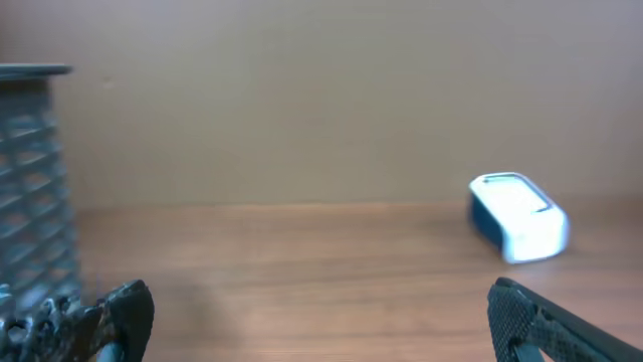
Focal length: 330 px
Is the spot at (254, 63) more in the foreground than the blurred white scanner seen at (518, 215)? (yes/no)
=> no
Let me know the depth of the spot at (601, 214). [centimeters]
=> 56.8 centimeters
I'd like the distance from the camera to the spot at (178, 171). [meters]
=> 0.636 meters
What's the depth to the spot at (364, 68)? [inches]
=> 22.2 inches
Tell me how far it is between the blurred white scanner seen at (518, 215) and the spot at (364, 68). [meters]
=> 0.334 meters
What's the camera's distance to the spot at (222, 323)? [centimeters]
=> 36.8 centimeters
